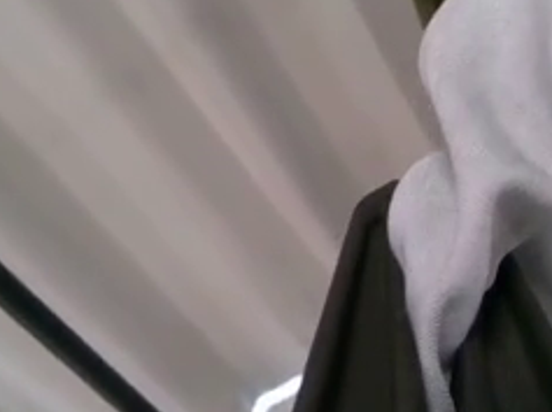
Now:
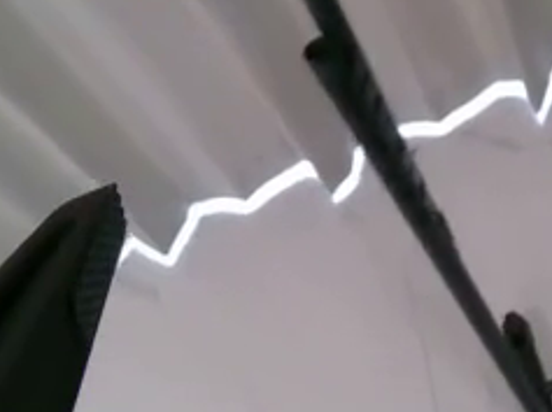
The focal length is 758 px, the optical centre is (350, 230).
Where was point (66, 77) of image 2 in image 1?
out of view
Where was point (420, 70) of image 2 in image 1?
[301, 334]
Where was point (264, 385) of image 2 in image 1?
out of view
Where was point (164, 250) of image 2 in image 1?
out of view
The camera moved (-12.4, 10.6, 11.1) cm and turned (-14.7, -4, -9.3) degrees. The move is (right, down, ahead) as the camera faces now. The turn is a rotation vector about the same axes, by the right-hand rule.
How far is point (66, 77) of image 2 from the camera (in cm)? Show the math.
Same point in image 1: out of view, so can't triangulate
Depth by eye ≈ 131.1 cm
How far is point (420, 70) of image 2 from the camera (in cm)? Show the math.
Same point in image 1: (301, 334)
Lens distortion: small
Without the rotation = (301, 334) rotated by (14.7, 4, 9.3) degrees = (354, 134)
Shift in x = 354 − 420 = -66 px
Pixels from centre = 354 − 350 = 4 px
Depth = (focal length × move right − pixels from centre × move ahead) / shift = (758 × (-12.4) − 4 × 11.1) / (-66) = (-9399.2 − 44.4) / (-66) = -9443.6 / (-66) = 143.1 cm
